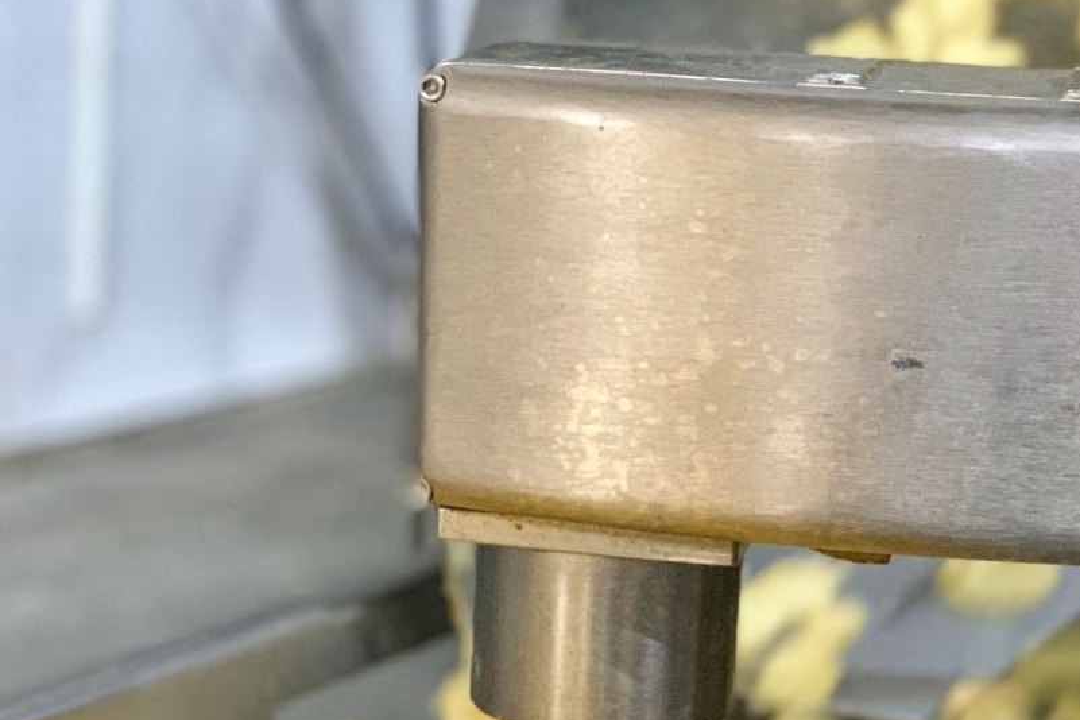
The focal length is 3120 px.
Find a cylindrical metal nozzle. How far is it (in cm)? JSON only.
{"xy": [602, 643], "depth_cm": 100.4}
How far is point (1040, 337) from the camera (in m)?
0.896
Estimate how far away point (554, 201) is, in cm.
91.2
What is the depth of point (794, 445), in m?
0.913
